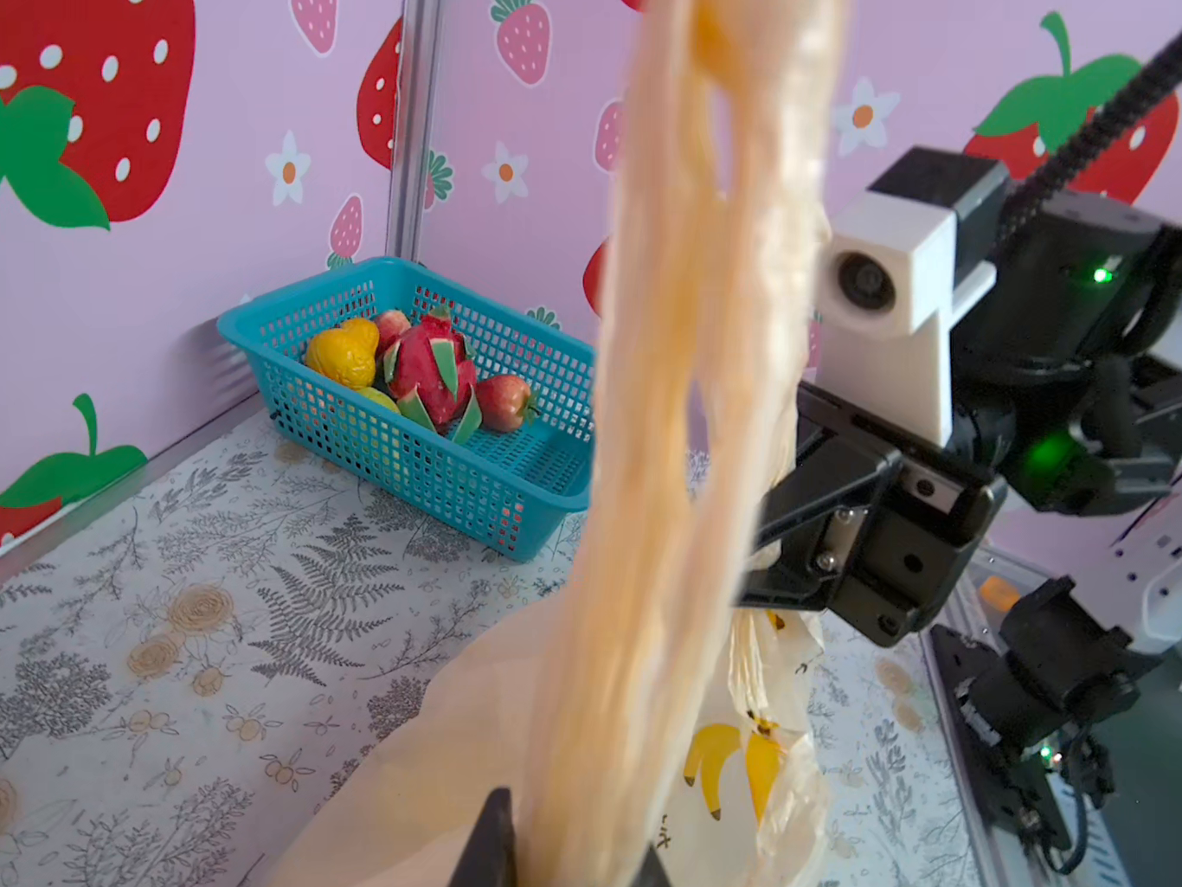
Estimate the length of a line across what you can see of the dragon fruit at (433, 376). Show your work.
True size: about 9.6 cm
Endpoints: (406, 332), (457, 416)
Size in pixels = sqrt((457 - 406)^2 + (416 - 332)^2) = 98 px
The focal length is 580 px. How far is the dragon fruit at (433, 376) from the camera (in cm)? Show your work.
Depth = focal length * true size / size in pixels = 580 * 9.6 / 98 = 56.8 cm
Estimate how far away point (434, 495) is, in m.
0.512
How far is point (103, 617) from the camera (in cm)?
39.1
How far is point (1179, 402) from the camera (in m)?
0.256
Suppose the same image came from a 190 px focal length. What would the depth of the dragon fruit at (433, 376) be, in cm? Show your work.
Depth = focal length * true size / size in pixels = 190 * 9.6 / 98 = 18.6 cm
